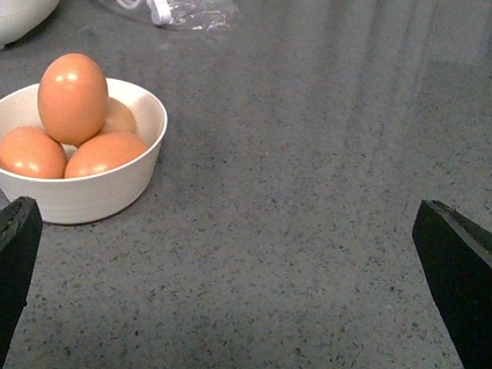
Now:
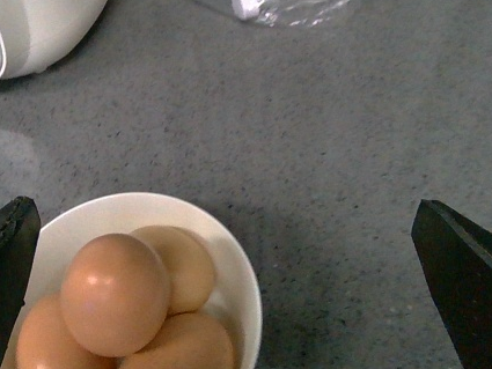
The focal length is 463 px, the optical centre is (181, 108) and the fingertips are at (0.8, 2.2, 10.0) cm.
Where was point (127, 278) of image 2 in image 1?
[82, 77]
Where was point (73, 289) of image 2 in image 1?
[47, 88]
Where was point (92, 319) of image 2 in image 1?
[58, 107]
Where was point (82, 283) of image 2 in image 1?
[54, 82]
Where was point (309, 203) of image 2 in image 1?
[203, 111]
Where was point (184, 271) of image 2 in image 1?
[116, 115]
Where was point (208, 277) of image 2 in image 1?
[132, 123]
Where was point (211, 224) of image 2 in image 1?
[137, 92]
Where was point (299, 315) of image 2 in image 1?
[194, 160]
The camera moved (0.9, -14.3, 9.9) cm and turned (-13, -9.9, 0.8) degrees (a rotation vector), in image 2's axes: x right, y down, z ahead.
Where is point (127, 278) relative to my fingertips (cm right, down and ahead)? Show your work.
Match in image 1: (82, 77)
Lens distortion: small
Corrected for the turn = (82, 77) rotated by (13, 9.9, -0.8) degrees = (160, -29)
Parallax in y = -29 − 278 = -307 px
Pixels from centre = -29 − 108 = -137 px
Depth = (focal length × move down − pixels from centre × move ahead) / parallax = (463 × (-14.3) − (-137) × 9.9) / (-307) = (-6620.9 − (-1356.3)) / (-307) = -5264.6 / (-307) = 17.1 cm
Right of the camera = (x − centre x) × depth / focal length = (127 − 181) × 17.1 / 463 = -2.0 cm
Down from the camera = (y − centre y) × depth / focal length = (278 − 108) × 17.1 / 463 = 6.3 cm
Offset = (right, down, depth) − fingertips = (-2.0, 6.3, 17.1) − (0.8, 2.2, 10.0) = (-2.8, 4.1, 7.1) cm
Between the fingers? no
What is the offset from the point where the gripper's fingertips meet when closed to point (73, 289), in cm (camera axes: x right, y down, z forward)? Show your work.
Match in image 1: (47, 88)
Lens distortion: small
Corrected for the turn = (47, 88) rotated by (13, 9.9, -0.8) degrees = (127, -16)
Parallax in y = -16 − 289 = -305 px
Pixels from centre = -16 − 108 = -124 px
Depth = (focal length × move down − pixels from centre × move ahead) / parallax = (463 × (-14.3) − (-124) × 9.9) / (-305) = (-6620.9 − (-1227.6)) / (-305) = -5393.3 / (-305) = 17.7 cm
Right of the camera = (x − centre x) × depth / focal length = (73 − 181) × 17.7 / 463 = -4.1 cm
Down from the camera = (y − centre y) × depth / focal length = (289 − 108) × 17.7 / 463 = 6.9 cm
Offset = (right, down, depth) − fingertips = (-4.1, 6.9, 17.7) − (0.8, 2.2, 10.0) = (-4.9, 4.7, 7.7) cm
Between the fingers? no
